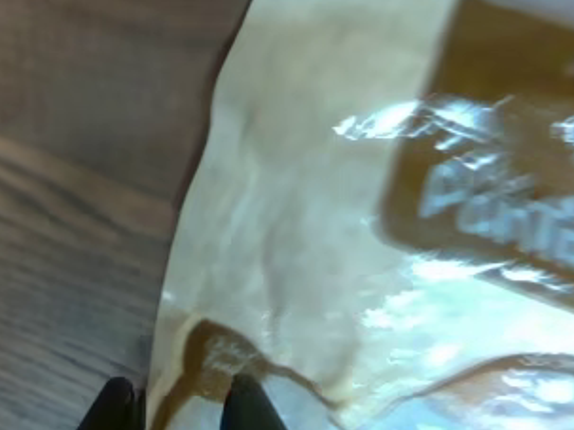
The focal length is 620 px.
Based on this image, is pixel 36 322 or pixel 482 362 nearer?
pixel 482 362

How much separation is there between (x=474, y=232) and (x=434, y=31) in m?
0.047

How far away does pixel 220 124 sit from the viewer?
0.490 ft

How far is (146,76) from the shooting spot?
156 mm

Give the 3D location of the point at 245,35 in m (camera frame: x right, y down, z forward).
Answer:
(-0.011, -0.044, 0.151)

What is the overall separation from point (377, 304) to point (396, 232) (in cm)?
1.7

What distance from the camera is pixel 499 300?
0.470 feet

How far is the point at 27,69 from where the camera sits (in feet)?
0.505

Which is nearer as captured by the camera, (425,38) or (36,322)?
(425,38)

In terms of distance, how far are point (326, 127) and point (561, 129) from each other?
51mm

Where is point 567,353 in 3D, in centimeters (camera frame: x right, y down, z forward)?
(6.0, 3.0, 14.8)

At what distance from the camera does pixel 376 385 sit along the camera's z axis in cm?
15.1

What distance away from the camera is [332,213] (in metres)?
0.142

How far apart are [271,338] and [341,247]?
0.030 meters

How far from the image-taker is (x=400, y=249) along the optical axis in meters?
0.141

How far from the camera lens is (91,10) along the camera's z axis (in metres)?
0.152

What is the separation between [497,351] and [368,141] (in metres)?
0.054

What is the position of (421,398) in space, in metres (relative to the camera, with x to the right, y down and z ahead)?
(0.030, 0.043, 0.152)

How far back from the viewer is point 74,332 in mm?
171

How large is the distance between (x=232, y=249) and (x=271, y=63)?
4.5 cm
